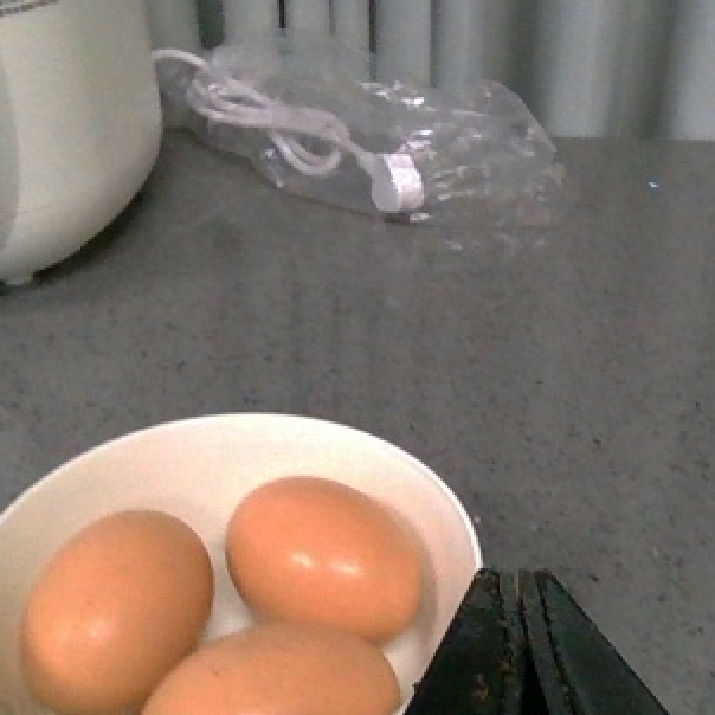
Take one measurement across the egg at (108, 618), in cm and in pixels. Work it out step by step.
Real span ≈ 5.2 cm
Opposite edges: (37, 701), (187, 527)
Span in pixels = sqrt((187 - 37)^2 + (701 - 527)^2) = 230 px
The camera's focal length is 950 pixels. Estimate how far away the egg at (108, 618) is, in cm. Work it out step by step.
Depth = focal length * real span / span in pixels = 950 * 5.2 / 230 = 21.5 cm
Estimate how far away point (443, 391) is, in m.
0.37
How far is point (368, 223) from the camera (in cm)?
51.4
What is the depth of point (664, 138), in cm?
65.1
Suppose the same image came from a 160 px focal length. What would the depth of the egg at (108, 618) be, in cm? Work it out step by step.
Depth = focal length * real span / span in pixels = 160 * 5.2 / 230 = 3.6 cm
